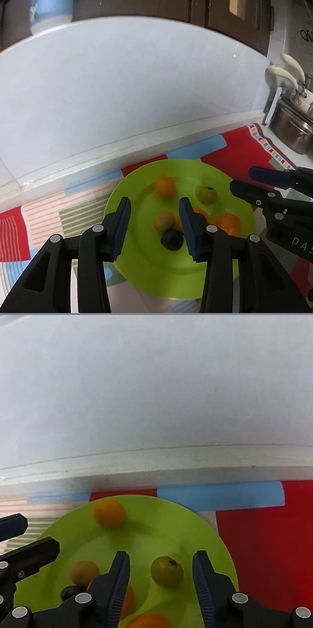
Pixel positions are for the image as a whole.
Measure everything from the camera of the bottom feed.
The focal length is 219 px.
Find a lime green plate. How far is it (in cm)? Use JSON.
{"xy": [203, 537], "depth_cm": 20.7}
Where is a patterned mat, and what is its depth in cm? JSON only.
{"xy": [299, 545], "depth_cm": 20.1}
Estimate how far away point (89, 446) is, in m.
0.24
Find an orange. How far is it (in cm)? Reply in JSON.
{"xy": [109, 513], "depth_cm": 23.0}
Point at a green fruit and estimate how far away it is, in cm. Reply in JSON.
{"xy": [167, 570], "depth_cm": 17.5}
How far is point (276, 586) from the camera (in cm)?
17.7
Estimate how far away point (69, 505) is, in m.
0.27
